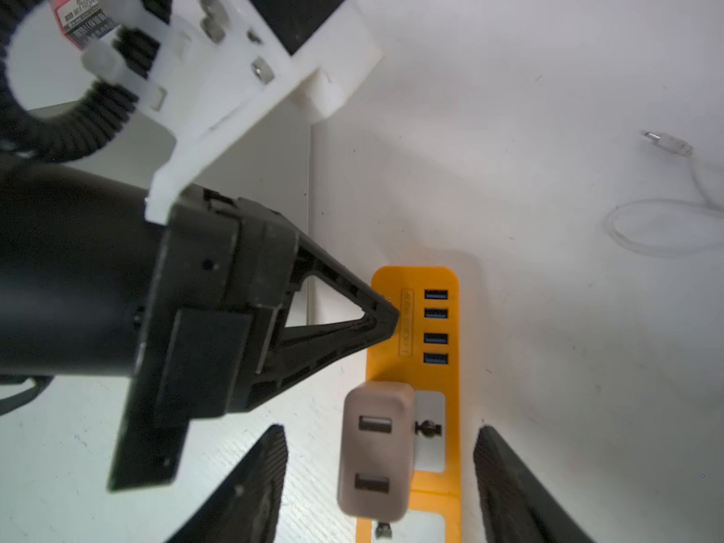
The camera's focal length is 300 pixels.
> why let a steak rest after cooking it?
Resting lets the juices settle so less runs out when you cut it.
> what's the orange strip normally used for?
It's for powering or charging several devices from one outlet.
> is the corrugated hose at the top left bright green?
No, it's black.
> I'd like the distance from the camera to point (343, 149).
About 243mm
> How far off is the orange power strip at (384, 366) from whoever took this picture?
About 164mm
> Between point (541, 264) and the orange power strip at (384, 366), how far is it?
About 122mm
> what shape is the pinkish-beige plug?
It's an elongated block with rounded ends and slightly pinched-in sides.
